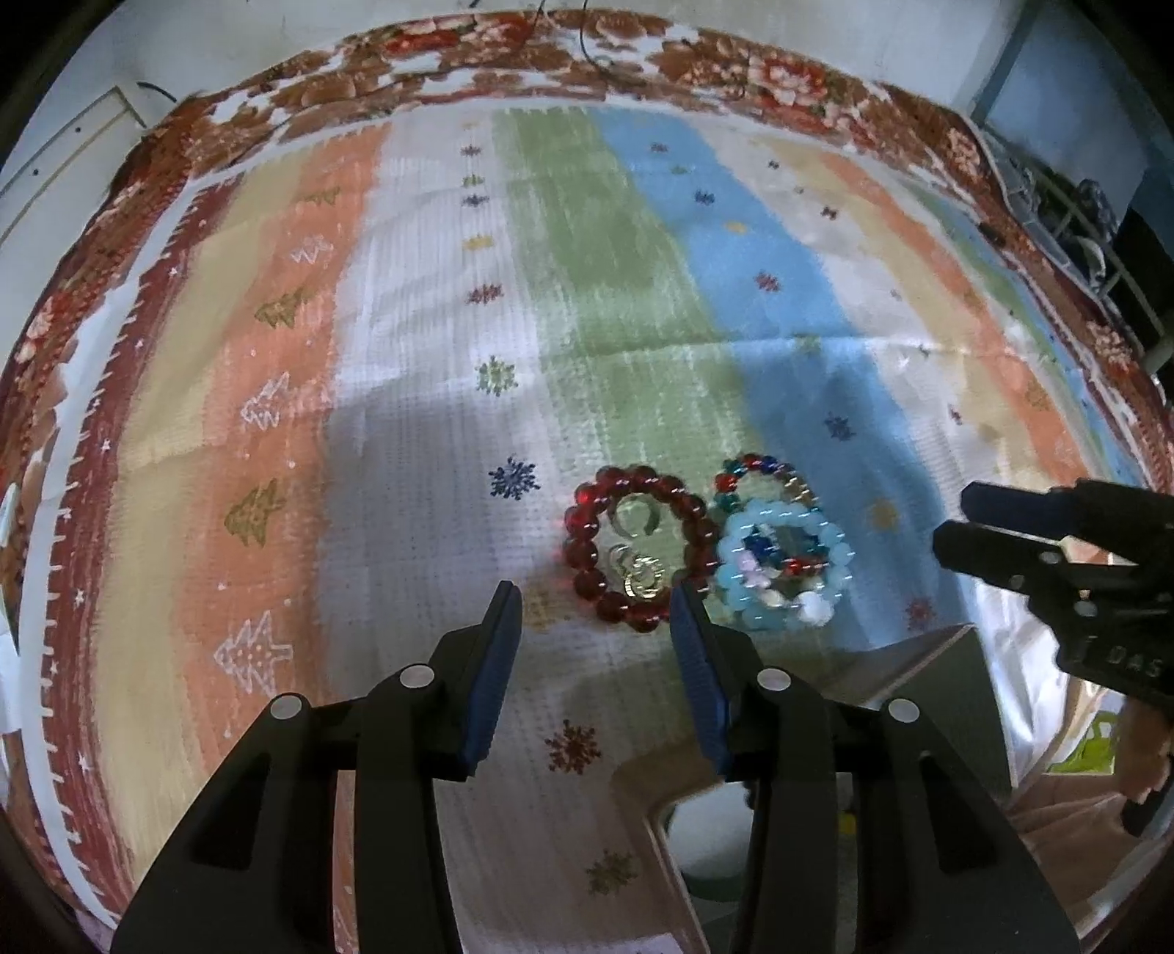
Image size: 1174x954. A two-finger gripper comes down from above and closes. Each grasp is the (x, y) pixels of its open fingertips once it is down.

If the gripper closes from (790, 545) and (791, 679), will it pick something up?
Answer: Yes

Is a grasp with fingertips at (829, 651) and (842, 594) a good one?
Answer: No

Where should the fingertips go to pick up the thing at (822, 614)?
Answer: [[792, 652], [795, 572]]

